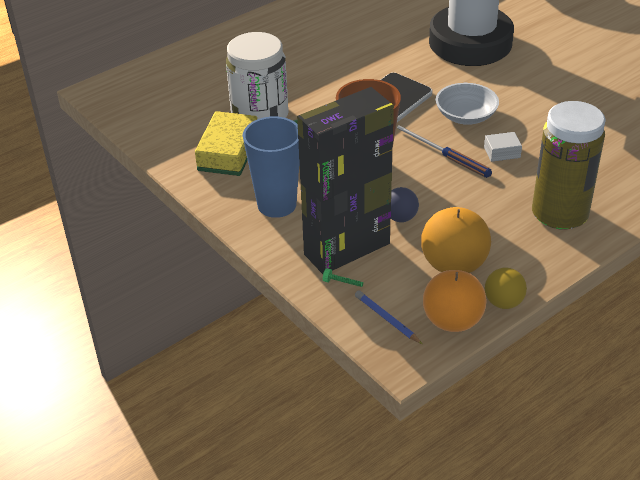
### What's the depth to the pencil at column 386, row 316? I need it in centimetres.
106 centimeters

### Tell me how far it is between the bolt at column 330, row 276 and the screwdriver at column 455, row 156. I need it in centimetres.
25 centimeters

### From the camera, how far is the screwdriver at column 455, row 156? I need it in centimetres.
125 centimeters

